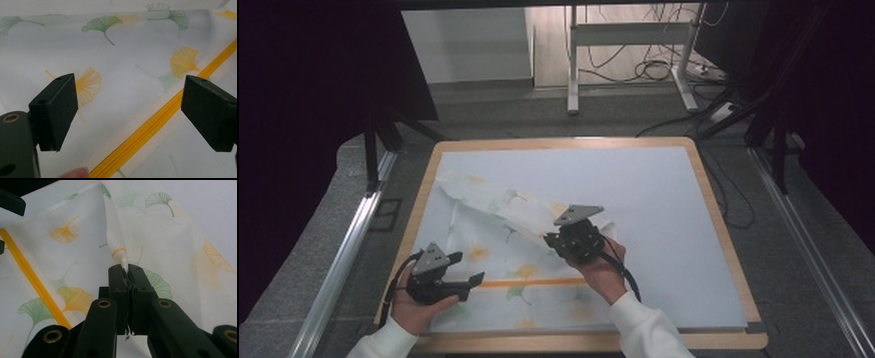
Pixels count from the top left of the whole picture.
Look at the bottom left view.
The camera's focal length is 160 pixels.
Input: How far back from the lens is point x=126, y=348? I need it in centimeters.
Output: 16.4 cm.
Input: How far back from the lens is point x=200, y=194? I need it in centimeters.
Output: 30.4 cm.
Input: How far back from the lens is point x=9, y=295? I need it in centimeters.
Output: 19.8 cm.
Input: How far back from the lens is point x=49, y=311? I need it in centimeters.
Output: 18.6 cm.
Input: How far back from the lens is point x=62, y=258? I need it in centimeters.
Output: 22.9 cm.
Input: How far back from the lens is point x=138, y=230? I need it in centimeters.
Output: 25.4 cm.
